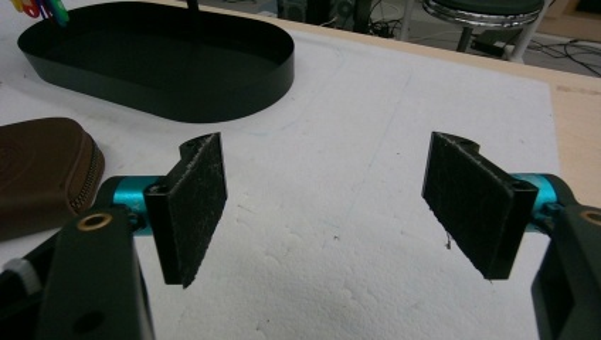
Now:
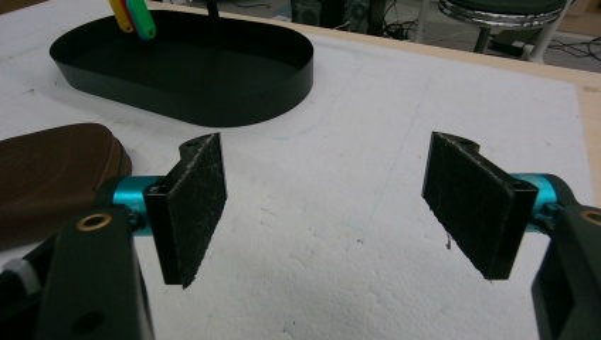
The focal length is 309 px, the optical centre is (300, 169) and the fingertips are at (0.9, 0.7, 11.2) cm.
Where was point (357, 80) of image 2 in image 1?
[339, 76]
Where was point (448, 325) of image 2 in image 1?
[421, 320]
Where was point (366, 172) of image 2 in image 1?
[344, 168]
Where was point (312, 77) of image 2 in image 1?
[293, 73]
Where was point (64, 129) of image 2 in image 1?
[31, 124]
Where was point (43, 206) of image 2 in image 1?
[5, 203]
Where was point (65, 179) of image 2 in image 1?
[31, 175]
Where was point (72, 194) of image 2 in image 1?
[39, 191]
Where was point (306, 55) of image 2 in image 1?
[287, 51]
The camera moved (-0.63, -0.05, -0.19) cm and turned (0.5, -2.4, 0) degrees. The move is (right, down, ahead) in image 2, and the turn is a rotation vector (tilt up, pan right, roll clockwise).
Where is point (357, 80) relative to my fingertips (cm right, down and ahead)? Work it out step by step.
Same point in image 1: (339, 76)
Lens distortion: small
Without the rotation = (339, 76) rotated by (-0.5, 2.4, 0) degrees = (352, 78)
Parallax in x = 352 - 357 = -5 px, too small to triangulate
Depth: about 31.0 cm
Right of the camera = (x - centre x) * depth / focal length = (357 - 300) * 31.0 / 309 = 5.7 cm
Down from the camera = (y - centre y) * depth / focal length = (80 - 169) * 31.0 / 309 = -8.9 cm
Offset = (right, down, depth) - fingertips = (5.7, -8.9, 31.0) - (0.9, 0.7, 11.2) = (4.8, -9.6, 19.8) cm
Would closing now pinch that exact spot? no
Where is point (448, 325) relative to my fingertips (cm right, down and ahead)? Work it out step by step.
Same point in image 1: (421, 320)
Lens distortion: small
Without the rotation = (421, 320) rotated by (-0.5, 2.4, 0) degrees = (437, 326)
Parallax in x = 437 - 448 = -11 px
Pixels from centre = 437 - 300 = 137 px
Depth = (focal length * move right - pixels from centre * move ahead) / parallax = (309 * (-0.63) - 137 * (-0.19)) / (-11) = (-194.67 - (-26.03)) / (-11) = -168.64 / (-11) = 15.3 cm
Right of the camera = (x - centre x) * depth / focal length = (448 - 300) * 15.3 / 309 = 7.3 cm
Down from the camera = (y - centre y) * depth / focal length = (325 - 169) * 15.3 / 309 = 7.7 cm
Offset = (right, down, depth) - fingertips = (7.3, 7.7, 15.3) - (0.9, 0.7, 11.2) = (6.4, 7.0, 4.1) cm
Would closing now pinch that exact spot? no
